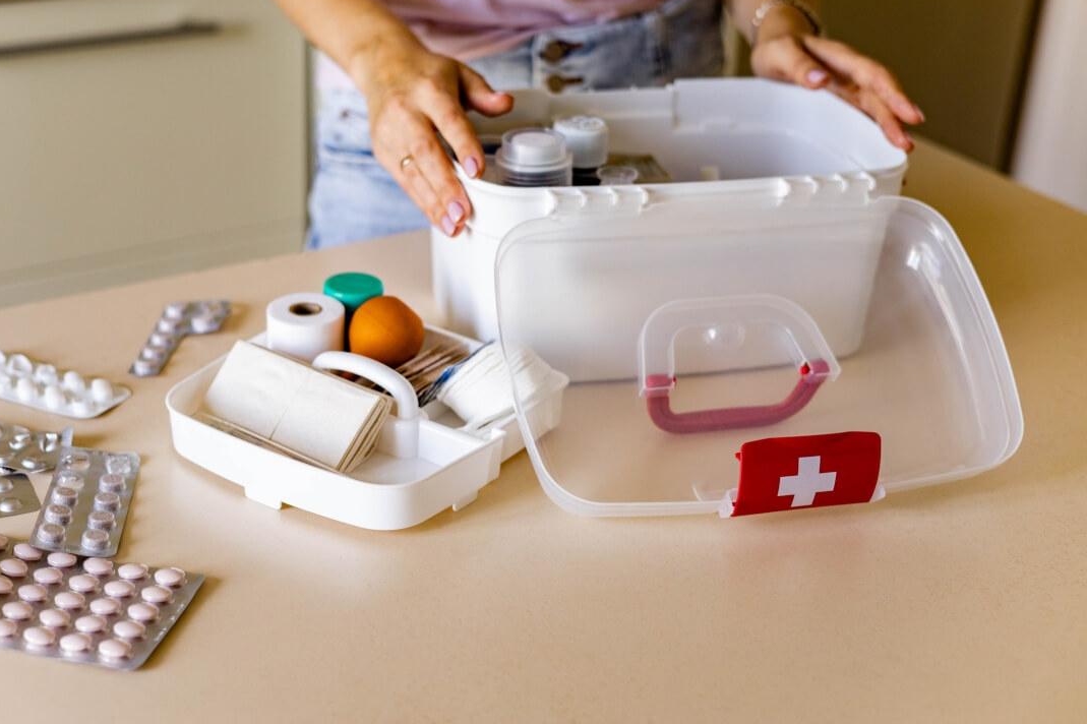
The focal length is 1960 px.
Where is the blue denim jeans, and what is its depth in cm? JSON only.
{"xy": [524, 64], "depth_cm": 157.8}
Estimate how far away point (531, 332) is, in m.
1.249
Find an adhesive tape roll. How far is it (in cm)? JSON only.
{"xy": [305, 325], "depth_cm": 122.5}
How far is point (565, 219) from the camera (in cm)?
122.1
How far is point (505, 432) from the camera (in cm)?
118.8
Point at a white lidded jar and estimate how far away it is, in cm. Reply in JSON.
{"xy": [533, 159], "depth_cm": 125.0}
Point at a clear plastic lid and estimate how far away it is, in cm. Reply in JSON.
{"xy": [752, 350], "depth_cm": 126.3}
